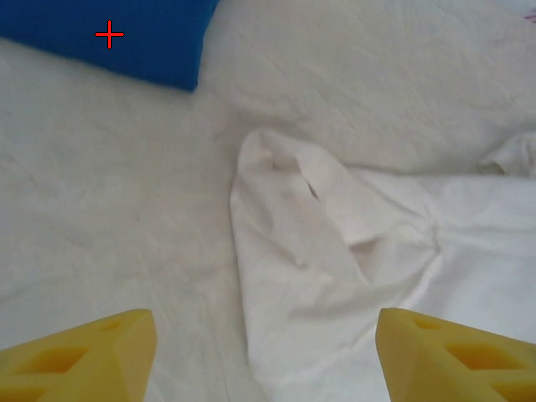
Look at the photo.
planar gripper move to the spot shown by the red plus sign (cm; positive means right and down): [-11, -8]
